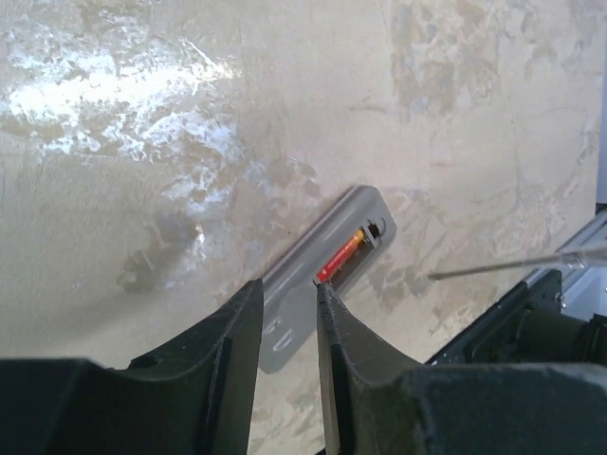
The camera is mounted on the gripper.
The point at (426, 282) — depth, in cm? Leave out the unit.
32.1

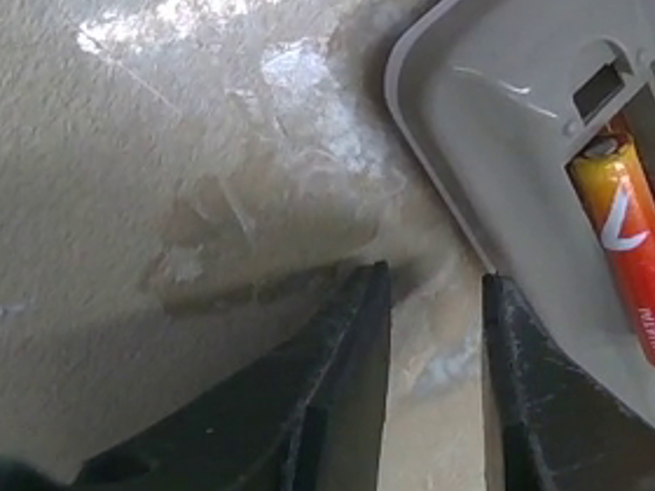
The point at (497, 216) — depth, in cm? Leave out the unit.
13.7

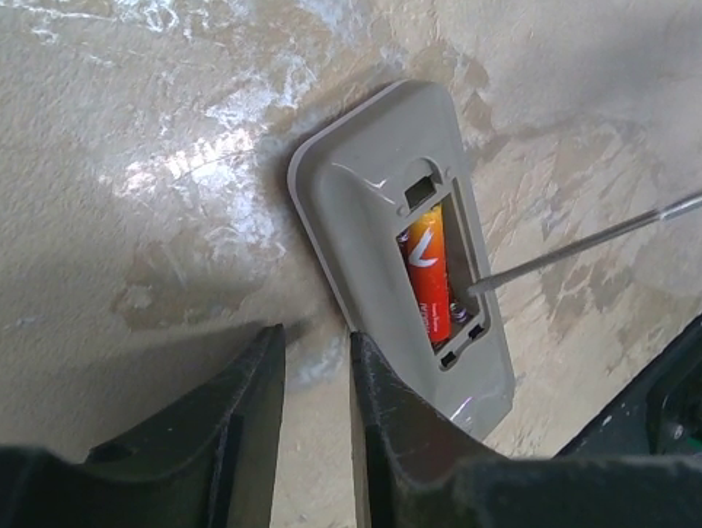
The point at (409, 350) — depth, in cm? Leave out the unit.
16.1

